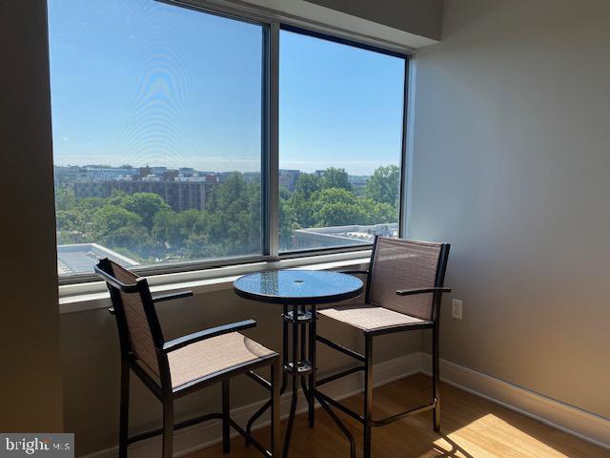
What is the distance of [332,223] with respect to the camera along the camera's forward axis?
2779 millimetres

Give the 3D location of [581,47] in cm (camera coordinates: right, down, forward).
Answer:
(133, -87, 215)

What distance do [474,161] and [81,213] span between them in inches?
82.6

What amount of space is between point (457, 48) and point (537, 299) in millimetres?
1530

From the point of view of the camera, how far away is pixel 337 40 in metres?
2.67

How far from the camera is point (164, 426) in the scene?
4.74 feet

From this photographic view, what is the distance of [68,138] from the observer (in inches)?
72.7

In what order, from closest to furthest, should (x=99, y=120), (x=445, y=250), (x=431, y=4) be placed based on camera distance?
(x=99, y=120)
(x=445, y=250)
(x=431, y=4)

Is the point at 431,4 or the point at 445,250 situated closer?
the point at 445,250

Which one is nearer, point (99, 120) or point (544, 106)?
point (99, 120)

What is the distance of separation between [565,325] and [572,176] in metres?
0.75

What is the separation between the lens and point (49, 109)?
1300mm

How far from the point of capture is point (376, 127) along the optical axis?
2932 millimetres

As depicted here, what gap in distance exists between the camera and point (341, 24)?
2521 millimetres

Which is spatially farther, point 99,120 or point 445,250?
point 445,250

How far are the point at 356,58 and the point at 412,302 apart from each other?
5.00 feet

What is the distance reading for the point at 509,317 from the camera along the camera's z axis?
8.23 ft

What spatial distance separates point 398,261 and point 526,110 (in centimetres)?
104

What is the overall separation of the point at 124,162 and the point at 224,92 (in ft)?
2.01

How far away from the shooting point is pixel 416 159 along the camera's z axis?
118 inches

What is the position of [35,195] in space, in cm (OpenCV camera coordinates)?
(-77, -10, 129)

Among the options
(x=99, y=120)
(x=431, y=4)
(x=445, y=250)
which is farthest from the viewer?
(x=431, y=4)

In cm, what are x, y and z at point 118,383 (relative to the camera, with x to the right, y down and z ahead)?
(-78, 64, 187)
